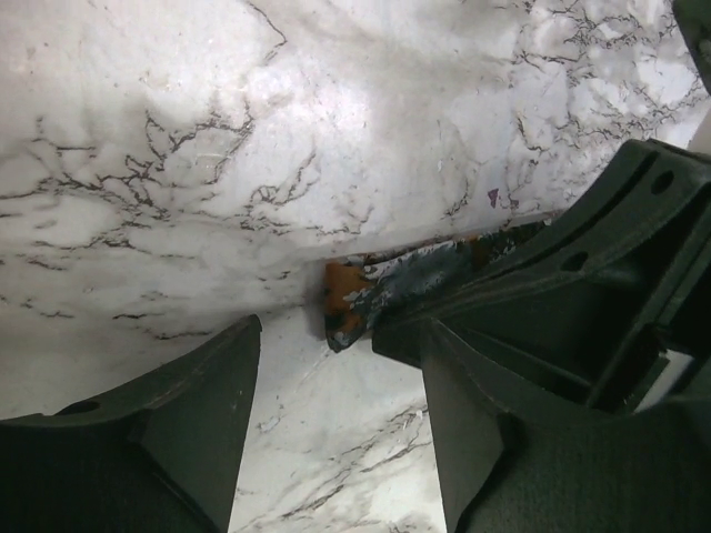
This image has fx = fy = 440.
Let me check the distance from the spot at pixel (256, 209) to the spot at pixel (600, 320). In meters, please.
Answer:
It comes to 0.122 m.
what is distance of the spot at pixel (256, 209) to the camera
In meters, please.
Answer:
Maybe 0.142 m.
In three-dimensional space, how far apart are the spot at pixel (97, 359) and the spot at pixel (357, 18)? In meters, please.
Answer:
Just about 0.135 m.
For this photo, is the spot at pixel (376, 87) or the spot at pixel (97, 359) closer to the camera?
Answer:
The spot at pixel (97, 359), it seems.
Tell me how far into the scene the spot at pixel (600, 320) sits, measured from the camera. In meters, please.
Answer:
Close to 0.148 m.
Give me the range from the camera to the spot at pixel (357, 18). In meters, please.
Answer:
It's 0.144 m away.
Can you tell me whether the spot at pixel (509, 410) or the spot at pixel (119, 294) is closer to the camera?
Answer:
That would be the spot at pixel (509, 410).
